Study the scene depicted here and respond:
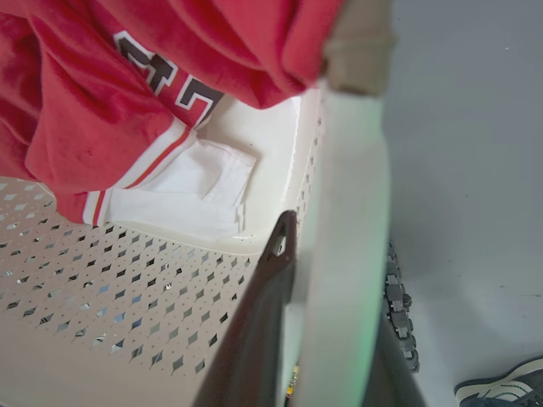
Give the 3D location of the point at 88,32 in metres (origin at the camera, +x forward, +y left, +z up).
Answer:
(0.164, 0.099, 0.093)

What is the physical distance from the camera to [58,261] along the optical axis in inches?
10.22

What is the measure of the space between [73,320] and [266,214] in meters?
0.162

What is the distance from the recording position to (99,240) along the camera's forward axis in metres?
0.274

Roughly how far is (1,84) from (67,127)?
0.052 m

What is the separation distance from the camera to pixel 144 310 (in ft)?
0.762

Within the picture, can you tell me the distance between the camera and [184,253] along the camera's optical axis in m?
0.263

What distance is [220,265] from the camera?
256mm

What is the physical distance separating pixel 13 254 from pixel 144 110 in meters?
0.179

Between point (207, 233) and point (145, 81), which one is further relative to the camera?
point (207, 233)

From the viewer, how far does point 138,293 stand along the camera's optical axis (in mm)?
242

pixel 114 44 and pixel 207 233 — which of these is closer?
pixel 114 44

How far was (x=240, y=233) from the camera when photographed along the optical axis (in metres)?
0.252

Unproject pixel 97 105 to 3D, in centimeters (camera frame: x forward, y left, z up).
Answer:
(18.7, 10.7, 6.0)

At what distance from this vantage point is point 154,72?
0.599 feet

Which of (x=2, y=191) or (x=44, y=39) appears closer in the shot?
(x=44, y=39)

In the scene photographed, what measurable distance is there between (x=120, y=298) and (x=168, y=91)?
163 mm

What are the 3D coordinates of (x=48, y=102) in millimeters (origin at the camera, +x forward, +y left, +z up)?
(186, 136, 62)

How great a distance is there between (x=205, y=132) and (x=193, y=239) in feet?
0.318

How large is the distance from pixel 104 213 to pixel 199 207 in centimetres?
9.7

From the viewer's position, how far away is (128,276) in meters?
0.252
